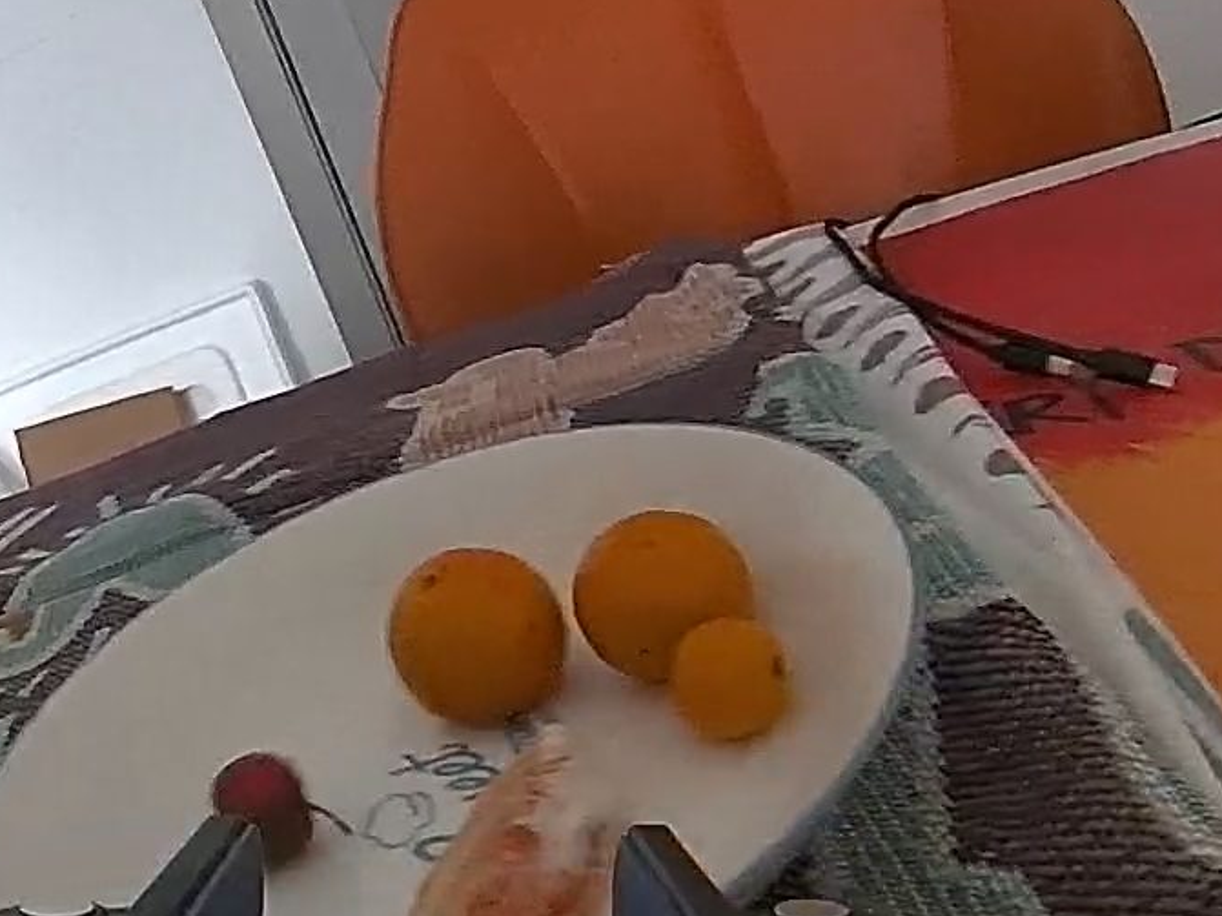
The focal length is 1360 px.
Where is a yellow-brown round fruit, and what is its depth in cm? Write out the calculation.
Pixel: (474, 623)
Edges: (388, 637), (567, 637)
Size in the image = 567 - 388 = 179 px
True size: about 4.0 cm
Depth = focal length * true size / size in the image = 1360 * 4.0 / 179 = 30.4 cm
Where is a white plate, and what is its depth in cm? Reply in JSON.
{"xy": [261, 656], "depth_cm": 34.4}
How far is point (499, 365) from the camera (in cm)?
52.5
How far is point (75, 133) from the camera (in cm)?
171.3
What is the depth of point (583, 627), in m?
0.299
